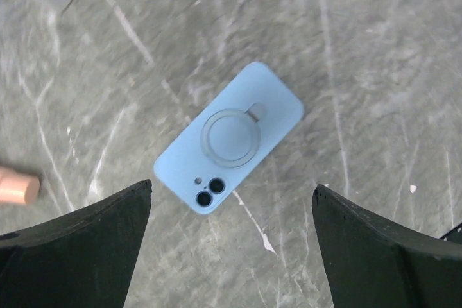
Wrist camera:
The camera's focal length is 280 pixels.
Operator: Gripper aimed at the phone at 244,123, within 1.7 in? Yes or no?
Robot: No.
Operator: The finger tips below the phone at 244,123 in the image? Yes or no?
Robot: Yes.
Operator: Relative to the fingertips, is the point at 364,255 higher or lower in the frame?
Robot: Lower.
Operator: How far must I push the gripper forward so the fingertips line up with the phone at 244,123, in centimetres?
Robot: About 11.4 cm.
